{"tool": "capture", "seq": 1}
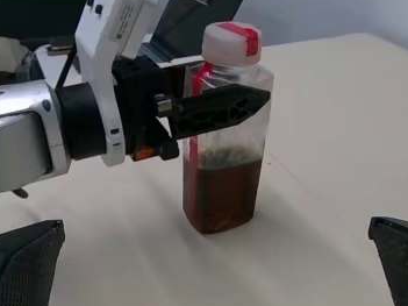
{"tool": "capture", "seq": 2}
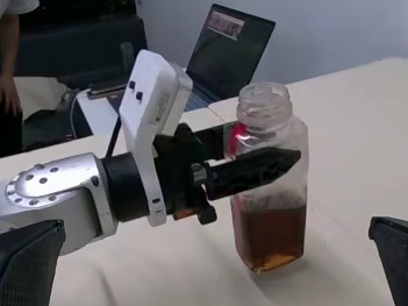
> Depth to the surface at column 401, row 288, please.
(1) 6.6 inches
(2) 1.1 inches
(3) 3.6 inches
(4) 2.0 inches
(3) 3.6 inches
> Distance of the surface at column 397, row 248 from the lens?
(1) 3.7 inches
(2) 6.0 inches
(1) 3.7 inches
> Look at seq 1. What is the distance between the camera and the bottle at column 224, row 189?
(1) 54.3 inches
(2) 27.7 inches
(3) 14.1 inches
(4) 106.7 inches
(3) 14.1 inches
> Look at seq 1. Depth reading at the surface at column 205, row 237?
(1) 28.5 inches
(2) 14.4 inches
(2) 14.4 inches
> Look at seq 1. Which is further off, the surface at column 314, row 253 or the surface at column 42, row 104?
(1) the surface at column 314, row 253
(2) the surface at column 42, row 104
(1) the surface at column 314, row 253
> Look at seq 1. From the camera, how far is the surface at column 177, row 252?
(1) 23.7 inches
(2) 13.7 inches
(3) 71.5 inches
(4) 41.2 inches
(2) 13.7 inches
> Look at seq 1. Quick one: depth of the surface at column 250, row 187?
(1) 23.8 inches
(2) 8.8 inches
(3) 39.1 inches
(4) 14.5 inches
(4) 14.5 inches
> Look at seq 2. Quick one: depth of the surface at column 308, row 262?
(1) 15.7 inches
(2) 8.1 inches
(1) 15.7 inches
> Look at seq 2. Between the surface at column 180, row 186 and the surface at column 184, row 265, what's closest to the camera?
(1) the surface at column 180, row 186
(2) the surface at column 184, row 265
(1) the surface at column 180, row 186
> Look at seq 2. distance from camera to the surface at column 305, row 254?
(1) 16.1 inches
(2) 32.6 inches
(1) 16.1 inches
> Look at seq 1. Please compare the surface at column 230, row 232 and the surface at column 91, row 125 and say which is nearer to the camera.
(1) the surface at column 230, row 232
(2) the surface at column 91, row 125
(2) the surface at column 91, row 125
